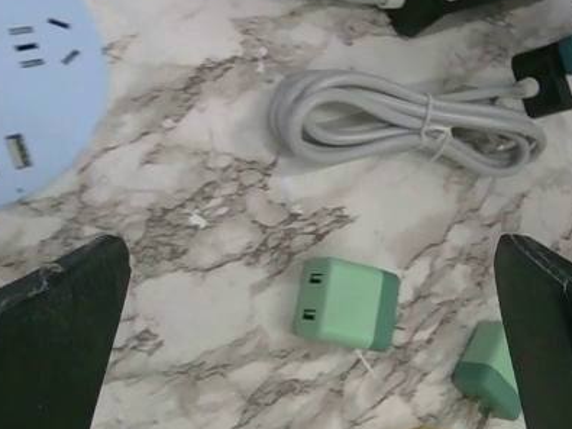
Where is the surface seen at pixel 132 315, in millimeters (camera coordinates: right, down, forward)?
(-66, 43, 284)

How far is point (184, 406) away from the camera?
29.4cm

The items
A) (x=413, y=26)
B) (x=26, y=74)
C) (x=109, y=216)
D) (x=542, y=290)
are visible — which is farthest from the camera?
(x=413, y=26)

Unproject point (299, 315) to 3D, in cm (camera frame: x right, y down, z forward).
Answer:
(0.7, 5.0, 32.1)

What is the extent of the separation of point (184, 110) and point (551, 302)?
0.225 metres

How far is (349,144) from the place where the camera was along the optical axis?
332 mm

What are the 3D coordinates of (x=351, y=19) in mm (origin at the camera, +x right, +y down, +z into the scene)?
(38, -114, 358)

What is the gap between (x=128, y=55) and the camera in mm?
290

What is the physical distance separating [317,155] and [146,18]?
0.341 feet

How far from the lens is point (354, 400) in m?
0.341

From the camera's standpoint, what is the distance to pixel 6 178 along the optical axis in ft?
0.769

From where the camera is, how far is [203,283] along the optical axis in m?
0.302

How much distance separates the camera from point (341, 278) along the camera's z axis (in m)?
0.311

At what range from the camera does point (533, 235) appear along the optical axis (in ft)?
1.406

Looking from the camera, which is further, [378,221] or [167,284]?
[378,221]

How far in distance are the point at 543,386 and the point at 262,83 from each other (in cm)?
24.0

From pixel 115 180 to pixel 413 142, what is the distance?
15.8cm

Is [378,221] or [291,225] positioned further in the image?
[378,221]

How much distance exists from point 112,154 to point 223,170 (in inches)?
2.11

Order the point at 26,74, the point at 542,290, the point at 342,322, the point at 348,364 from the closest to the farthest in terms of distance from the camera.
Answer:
the point at 542,290
the point at 26,74
the point at 342,322
the point at 348,364

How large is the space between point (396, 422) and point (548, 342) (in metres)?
0.259

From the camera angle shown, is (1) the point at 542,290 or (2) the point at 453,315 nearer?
(1) the point at 542,290

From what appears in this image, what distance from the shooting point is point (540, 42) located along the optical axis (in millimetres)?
450
